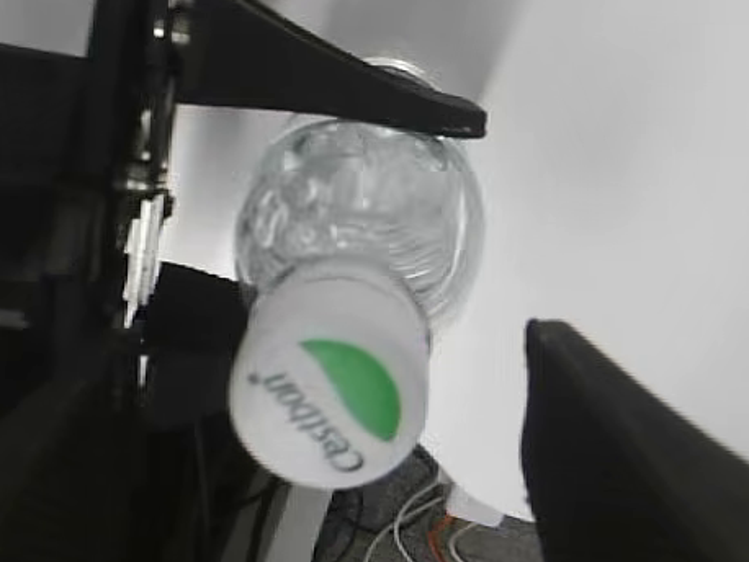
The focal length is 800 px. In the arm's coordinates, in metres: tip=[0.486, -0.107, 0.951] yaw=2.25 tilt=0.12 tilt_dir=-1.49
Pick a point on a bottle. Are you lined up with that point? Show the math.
Bottle: at (363, 209)
Going straight down, the gripper lands at: (333, 388)
Gap right in the image ≈ 0.002 m
Gap up in the image ≈ 0.005 m
Image right, in the arm's axes = (cos(yaw), sin(yaw)) = (cos(2.25), sin(2.25)) = (-0.628, 0.778)
Image up, in the arm's axes = (-sin(yaw), cos(yaw)) = (-0.778, -0.628)
Move = gap right × image right + gap up × image up = 0.002 × (-0.628, 0.778) + 0.005 × (-0.778, -0.628) = (-0.005, -0.002) m
Goal = tip + move = (0.486, -0.107) + (-0.005, -0.002) = (0.481, -0.109) m
Distance to move = √((-0.005)² + (-0.002)²) = 0.005 m
Lined up (within 0.02 m)? 0.005 < 0.02, so yes
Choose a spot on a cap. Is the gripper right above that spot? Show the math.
Cap: at (329, 384)
Going straight down, the gripper lands at: (333, 388)
Gap right in the image ≈ -0.001 m
Gap up in the image ≈ 0.001 m
Image right, in the arm's axes = (cos(yaw), sin(yaw)) = (cos(2.25), sin(2.25)) = (-0.628, 0.778)
Image up, in the arm's axes = (-sin(yaw), cos(yaw)) = (-0.778, -0.628)
Move = gap right × image right + gap up × image up = -0.001 × (-0.628, 0.778) + 0.001 × (-0.778, -0.628) = (0.000, -0.001) m
Goal = tip + move = (0.486, -0.107) + (0.000, -0.001) = (0.486, -0.108) m
Distance to move = √(0.000² + (-0.001)²) = 0.001 m
Lined up (within 0.02 m)? 0.001 < 0.02, so yes
